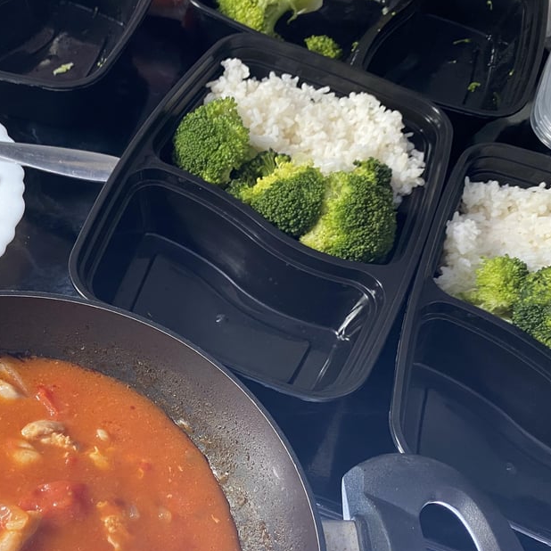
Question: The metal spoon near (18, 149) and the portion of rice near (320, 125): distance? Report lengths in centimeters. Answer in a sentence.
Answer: The estimated distance from the portion of rice near (320, 125) to the metal spoon near (18, 149) is 15.5 centimetres.

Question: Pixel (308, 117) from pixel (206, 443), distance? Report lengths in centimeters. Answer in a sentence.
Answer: The vector from pixel (308, 117) to pixel (206, 443) has a length of 19.6 centimetres.

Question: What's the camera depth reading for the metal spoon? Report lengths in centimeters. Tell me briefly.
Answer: The camera depth at the metal spoon is 41.0 centimetres.

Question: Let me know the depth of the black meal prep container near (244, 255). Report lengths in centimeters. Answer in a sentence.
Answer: By my estimate, the black meal prep container near (244, 255) is 41.2 centimetres from the camera.

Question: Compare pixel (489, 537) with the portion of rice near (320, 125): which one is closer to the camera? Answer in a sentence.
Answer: Out of pixel (489, 537) and the portion of rice near (320, 125), closest to the camera is pixel (489, 537).

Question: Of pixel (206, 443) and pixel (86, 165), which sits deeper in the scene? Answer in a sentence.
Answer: Of pixel (206, 443) and pixel (86, 165), the more distant from the viewpoint is pixel (86, 165).

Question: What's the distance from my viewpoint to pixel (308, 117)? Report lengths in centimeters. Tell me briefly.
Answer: Pixel (308, 117) has a depth from the camera of 42.9 centimetres.

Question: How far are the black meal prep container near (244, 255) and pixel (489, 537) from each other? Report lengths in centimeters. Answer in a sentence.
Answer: The black meal prep container near (244, 255) and pixel (489, 537) sit about 19.2 centimetres from each other.

